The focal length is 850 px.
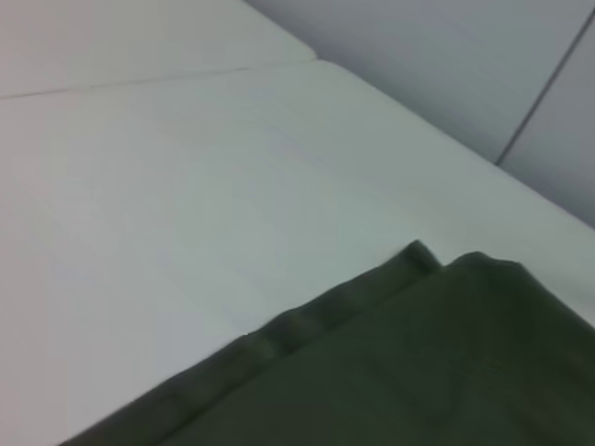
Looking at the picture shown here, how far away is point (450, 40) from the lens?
870mm

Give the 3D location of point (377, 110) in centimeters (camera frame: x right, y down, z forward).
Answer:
(7.6, -10.7, 81.8)

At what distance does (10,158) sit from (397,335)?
0.743ft

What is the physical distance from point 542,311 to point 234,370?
23.1 centimetres

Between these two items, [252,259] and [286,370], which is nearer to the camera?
[286,370]

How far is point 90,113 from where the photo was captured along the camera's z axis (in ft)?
1.811

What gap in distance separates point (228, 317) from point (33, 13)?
0.340m

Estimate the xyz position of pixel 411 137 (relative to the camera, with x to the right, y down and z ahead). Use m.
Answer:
(0.106, -0.080, 0.797)

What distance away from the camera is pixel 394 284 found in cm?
51.5

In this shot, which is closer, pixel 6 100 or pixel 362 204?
pixel 6 100

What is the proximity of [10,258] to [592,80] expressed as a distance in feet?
1.997

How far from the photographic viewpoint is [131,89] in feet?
2.005

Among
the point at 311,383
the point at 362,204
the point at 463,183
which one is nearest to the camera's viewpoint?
the point at 311,383

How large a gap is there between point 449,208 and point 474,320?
197 millimetres

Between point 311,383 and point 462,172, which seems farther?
point 462,172

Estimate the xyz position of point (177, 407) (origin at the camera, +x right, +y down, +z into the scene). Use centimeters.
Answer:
(-4.9, 7.6, 35.3)

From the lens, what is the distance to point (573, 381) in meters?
0.491

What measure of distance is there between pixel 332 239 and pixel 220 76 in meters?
0.225

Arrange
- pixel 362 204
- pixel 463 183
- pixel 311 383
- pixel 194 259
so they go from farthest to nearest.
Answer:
pixel 463 183
pixel 362 204
pixel 194 259
pixel 311 383

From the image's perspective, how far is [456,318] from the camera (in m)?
0.490

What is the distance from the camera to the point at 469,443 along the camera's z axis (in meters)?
0.407

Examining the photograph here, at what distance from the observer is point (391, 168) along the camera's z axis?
706 millimetres

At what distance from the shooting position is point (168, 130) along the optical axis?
58.0cm
